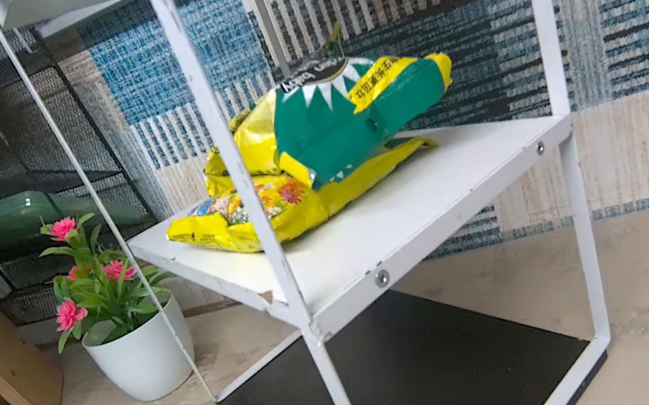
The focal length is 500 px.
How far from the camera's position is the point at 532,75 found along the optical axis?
0.53m

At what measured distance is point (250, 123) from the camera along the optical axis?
296 millimetres

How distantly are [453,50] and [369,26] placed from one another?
0.316ft

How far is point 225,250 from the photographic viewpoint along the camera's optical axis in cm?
30.9

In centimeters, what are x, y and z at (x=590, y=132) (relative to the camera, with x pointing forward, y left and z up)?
(52.5, -29.5, 7.2)

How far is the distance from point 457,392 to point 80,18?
0.57 metres

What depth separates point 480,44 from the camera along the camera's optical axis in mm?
537

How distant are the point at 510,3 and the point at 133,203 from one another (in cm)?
53.8

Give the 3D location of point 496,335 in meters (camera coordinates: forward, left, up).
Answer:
(0.399, -0.147, -0.106)

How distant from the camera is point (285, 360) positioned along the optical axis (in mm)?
502

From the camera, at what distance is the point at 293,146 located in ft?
0.85

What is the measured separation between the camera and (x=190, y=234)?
31.8 cm

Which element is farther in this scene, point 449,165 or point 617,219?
point 617,219

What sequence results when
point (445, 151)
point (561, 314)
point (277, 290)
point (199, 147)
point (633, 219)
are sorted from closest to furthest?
point (277, 290) → point (445, 151) → point (561, 314) → point (633, 219) → point (199, 147)

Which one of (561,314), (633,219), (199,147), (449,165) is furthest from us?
(199,147)

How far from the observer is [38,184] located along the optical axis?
0.60 meters

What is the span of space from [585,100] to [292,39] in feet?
1.09

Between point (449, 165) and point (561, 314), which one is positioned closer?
point (449, 165)

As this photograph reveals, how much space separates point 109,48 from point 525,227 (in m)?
0.55

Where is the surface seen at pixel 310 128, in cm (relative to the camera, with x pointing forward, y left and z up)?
(26.3, 0.5, 3.4)

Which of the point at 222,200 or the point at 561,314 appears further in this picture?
the point at 561,314

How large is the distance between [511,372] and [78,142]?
628 millimetres

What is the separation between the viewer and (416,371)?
0.41m
